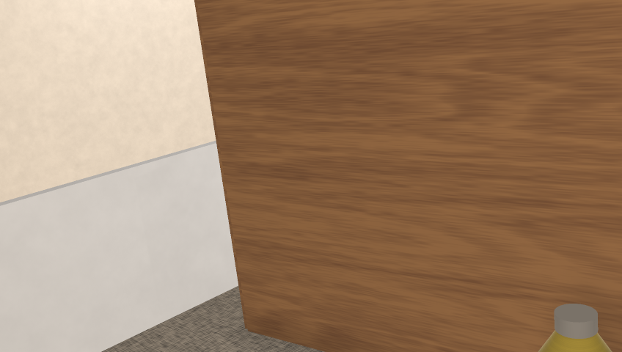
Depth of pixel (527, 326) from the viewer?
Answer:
Around 0.583 meters
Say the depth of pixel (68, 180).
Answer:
Around 3.353 meters
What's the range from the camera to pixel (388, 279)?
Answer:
Around 0.658 meters
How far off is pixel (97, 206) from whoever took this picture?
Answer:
Around 1.064 meters
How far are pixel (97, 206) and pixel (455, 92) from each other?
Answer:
Around 0.686 meters
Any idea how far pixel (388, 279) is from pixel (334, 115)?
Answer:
Around 0.167 meters
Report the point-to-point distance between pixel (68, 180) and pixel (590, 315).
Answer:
Around 3.183 meters
